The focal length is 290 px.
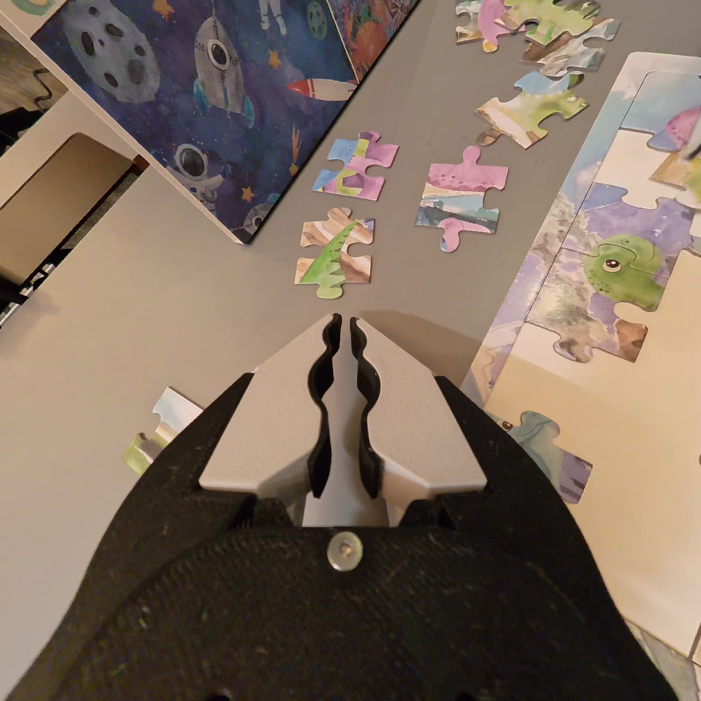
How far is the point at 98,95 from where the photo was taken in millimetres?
123

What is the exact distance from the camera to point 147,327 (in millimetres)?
195

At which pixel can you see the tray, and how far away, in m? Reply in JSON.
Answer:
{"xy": [606, 417], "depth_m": 0.128}

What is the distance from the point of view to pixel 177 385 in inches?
7.00

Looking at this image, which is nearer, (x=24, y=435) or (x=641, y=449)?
(x=641, y=449)

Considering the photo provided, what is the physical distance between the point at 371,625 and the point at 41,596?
22.1cm

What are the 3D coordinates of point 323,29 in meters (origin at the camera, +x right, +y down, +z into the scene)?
(-0.017, -0.202, 0.185)

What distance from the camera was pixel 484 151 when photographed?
182 millimetres

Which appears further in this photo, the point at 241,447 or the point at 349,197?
the point at 349,197

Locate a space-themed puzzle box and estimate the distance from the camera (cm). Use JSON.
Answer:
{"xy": [208, 95], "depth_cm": 15.2}

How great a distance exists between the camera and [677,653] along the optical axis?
0.104 m

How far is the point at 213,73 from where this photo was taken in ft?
0.494

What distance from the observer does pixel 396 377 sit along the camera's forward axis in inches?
3.78

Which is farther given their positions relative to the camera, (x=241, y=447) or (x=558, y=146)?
(x=558, y=146)

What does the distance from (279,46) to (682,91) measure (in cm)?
22.9

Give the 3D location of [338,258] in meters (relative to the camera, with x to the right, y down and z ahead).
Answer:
(-0.007, -0.057, 0.180)

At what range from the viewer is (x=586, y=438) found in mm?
128

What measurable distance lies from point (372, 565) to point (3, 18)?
0.202m

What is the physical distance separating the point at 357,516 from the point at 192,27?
243mm
